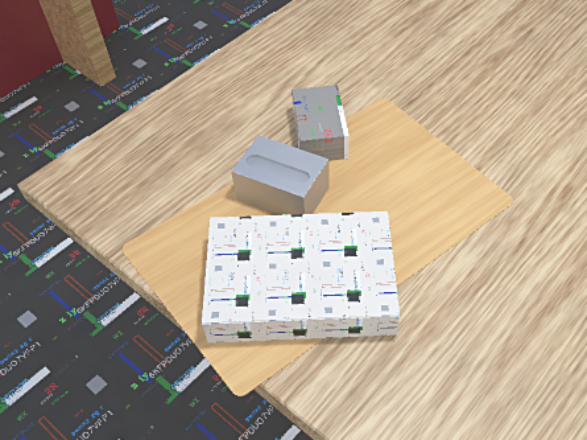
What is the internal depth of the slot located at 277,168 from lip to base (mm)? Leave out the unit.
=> 4
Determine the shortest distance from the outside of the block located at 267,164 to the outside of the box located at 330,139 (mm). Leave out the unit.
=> 19
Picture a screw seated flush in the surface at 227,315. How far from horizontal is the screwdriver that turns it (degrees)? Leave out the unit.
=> 89
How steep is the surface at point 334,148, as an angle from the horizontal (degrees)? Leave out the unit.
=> 90
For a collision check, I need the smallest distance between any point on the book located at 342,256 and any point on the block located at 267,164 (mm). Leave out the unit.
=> 14
